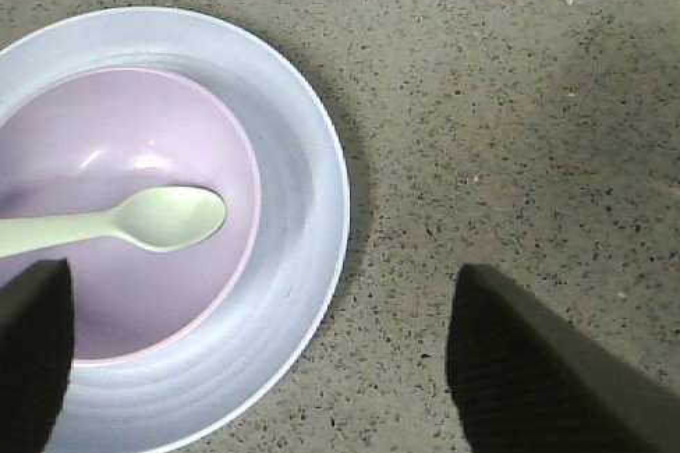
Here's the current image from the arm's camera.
Q: Estimate the distance between the camera and the lilac bowl seen at (114, 133).
a) 0.35 meters
b) 0.64 meters
A: a) 0.35 meters
Q: how far forward along the approach axis is the spoon relative to the finger tips
a) 0.28 meters
b) 0.13 meters
c) 0.09 meters
d) 0.19 meters
A: d) 0.19 meters
Q: Left or right: where is the lilac bowl seen at (114, 133) relative to the jaws?
a) left
b) right
A: a) left
Q: Should the hand be moved left or right to match up with the spoon?
a) right
b) left
A: b) left
